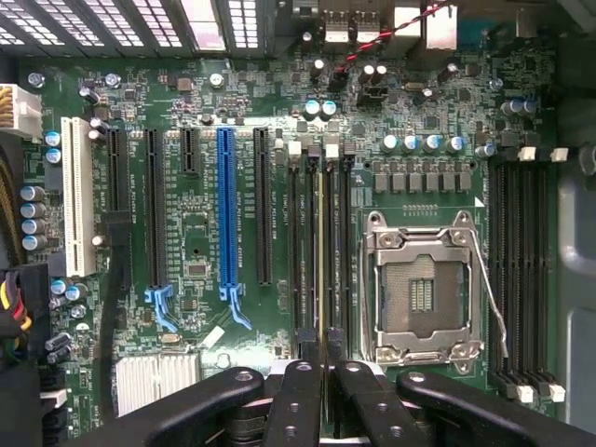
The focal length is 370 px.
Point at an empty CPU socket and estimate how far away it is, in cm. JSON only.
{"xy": [420, 293], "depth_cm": 22.4}
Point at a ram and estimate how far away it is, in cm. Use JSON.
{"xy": [321, 262], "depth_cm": 21.3}
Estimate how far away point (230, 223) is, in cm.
20.8
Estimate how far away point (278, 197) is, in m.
0.218
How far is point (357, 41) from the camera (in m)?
0.204
